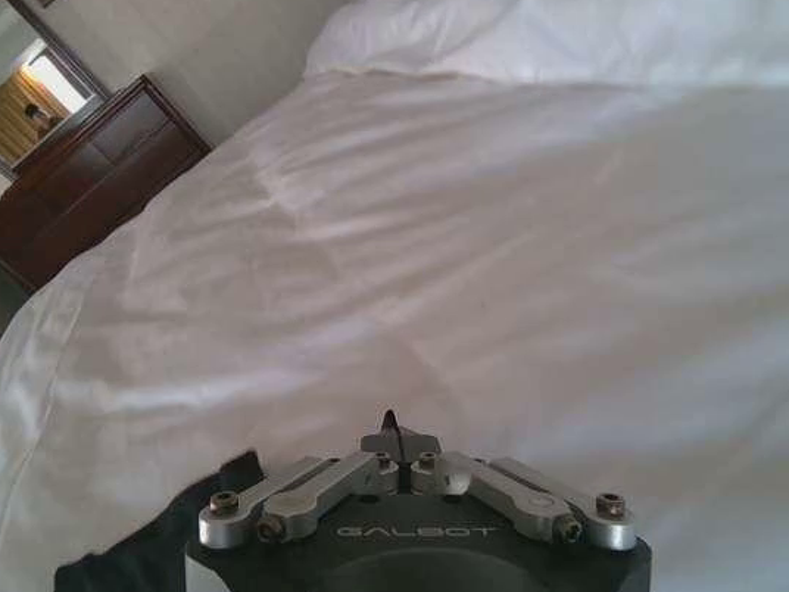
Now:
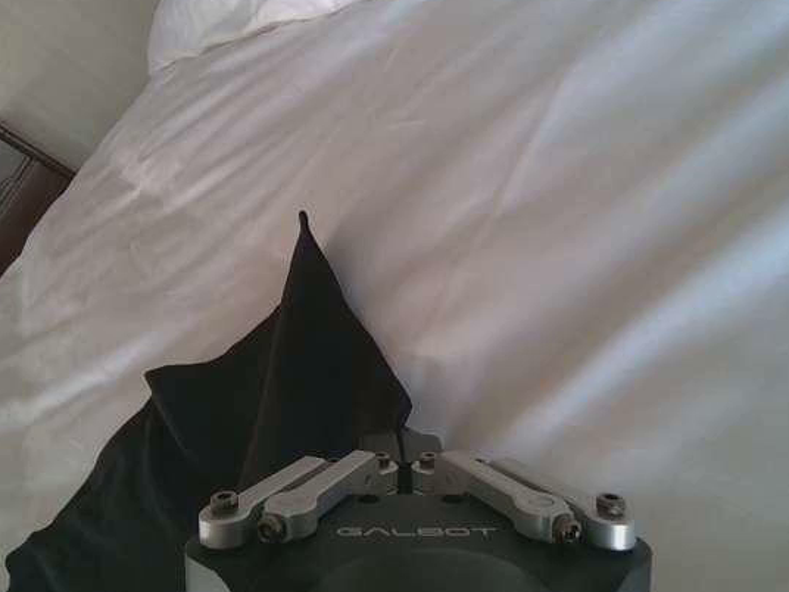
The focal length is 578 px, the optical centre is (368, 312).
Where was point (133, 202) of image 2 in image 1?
[263, 212]
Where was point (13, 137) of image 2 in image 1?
[160, 96]
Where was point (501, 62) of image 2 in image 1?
[766, 242]
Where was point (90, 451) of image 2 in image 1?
[164, 482]
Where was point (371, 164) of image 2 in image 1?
[561, 297]
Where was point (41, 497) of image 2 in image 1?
[104, 508]
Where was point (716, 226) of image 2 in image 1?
out of view
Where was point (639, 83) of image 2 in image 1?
out of view
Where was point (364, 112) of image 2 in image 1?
[557, 225]
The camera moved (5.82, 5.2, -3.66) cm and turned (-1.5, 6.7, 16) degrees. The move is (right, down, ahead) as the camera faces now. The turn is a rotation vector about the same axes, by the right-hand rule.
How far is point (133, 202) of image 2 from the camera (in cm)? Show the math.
In image 1: (263, 212)
Lens distortion: small
Without the rotation = (263, 212) rotated by (1.5, -6.7, -16) degrees = (165, 237)
Disparity in y = 237 - 202 = 35 px
Pixels from centre = 237 - 312 = -75 px
Depth = (focal length * move down - pixels from centre * move ahead) / disparity = (578 * 5.2 - (-75) * (-3.66)) / 35 = (3005.6 - 274.5) / 35 = 2731.1 / 35 = 78.0 cm
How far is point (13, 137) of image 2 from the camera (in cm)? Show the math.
In image 1: (160, 96)
Lens distortion: small
Without the rotation = (160, 96) rotated by (1.5, -6.7, -16) degrees = (20, 146)
Disparity in y = 146 - 137 = 9 px, too small to triangulate
Depth ~ 258.0 cm
